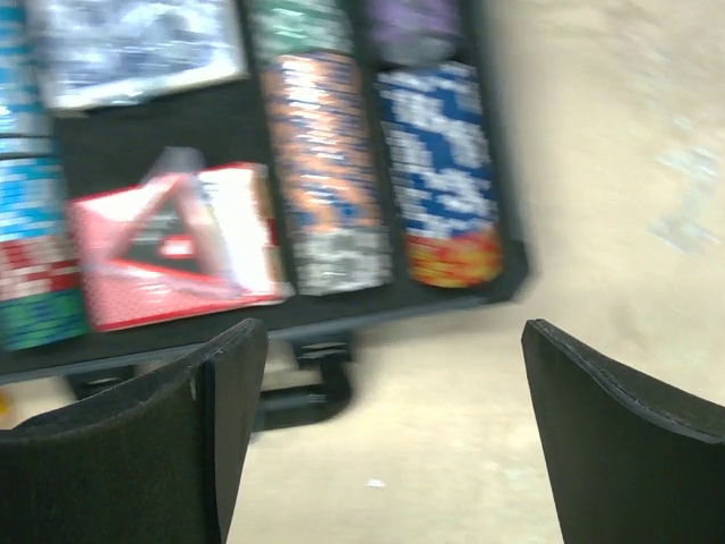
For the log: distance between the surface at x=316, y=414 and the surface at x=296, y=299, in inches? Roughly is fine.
~3 inches

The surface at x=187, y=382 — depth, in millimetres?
98 millimetres, roughly.

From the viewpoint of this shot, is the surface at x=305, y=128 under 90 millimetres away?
Nope.

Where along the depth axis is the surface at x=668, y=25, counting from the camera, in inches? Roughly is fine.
The surface at x=668, y=25 sits about 10 inches away.

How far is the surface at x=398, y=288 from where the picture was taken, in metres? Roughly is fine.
0.23 metres.

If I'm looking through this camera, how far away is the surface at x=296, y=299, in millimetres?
The depth is 238 millimetres.

